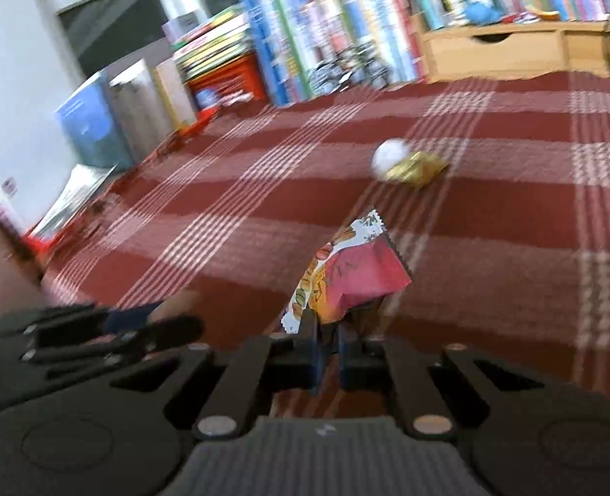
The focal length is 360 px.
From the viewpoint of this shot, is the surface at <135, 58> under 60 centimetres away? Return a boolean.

false

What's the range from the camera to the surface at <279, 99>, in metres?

Maybe 0.783 metres.

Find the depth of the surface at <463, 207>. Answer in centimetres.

About 28.4 centimetres from the camera.

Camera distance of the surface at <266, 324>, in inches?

Estimated at 10.5 inches.

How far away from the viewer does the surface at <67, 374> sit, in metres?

It's roughly 0.147 metres from the lens.

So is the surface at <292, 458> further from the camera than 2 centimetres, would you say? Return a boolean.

true

